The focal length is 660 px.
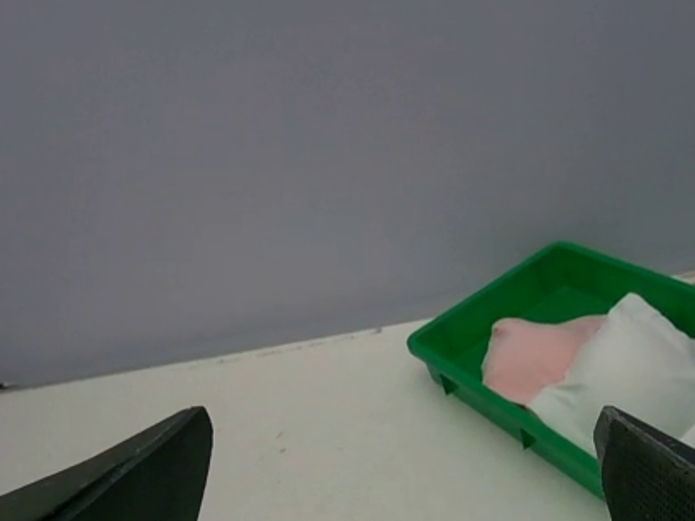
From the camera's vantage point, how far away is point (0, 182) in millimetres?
904

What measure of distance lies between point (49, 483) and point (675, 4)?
72.4 centimetres

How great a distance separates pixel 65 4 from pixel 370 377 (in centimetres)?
53.6

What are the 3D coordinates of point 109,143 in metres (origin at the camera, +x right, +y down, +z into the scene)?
(-0.290, -0.141, 0.847)

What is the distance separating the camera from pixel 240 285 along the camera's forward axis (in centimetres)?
91.9

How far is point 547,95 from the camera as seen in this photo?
718 millimetres

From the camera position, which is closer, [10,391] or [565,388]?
[565,388]

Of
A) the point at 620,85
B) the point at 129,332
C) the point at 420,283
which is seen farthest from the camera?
the point at 129,332

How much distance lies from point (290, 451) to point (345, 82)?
16.32 inches

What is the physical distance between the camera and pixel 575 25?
67.9 centimetres

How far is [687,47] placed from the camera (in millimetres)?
667

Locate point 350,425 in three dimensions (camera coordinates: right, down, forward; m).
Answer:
(0.004, 0.184, 0.721)

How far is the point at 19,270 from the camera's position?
977 millimetres

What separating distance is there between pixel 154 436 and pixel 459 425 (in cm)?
58.0

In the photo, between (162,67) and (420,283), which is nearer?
(162,67)

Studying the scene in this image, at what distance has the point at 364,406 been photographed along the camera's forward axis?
740 mm

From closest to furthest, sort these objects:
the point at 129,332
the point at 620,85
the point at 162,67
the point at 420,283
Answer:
the point at 620,85, the point at 162,67, the point at 420,283, the point at 129,332

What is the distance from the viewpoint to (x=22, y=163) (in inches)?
34.82

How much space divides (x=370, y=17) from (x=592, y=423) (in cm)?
46.9

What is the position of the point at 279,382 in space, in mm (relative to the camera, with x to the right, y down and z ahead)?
(-87, 157, 840)

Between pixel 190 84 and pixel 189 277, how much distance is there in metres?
0.267

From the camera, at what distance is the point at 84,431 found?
88.8 centimetres

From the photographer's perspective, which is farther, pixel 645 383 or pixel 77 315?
pixel 77 315
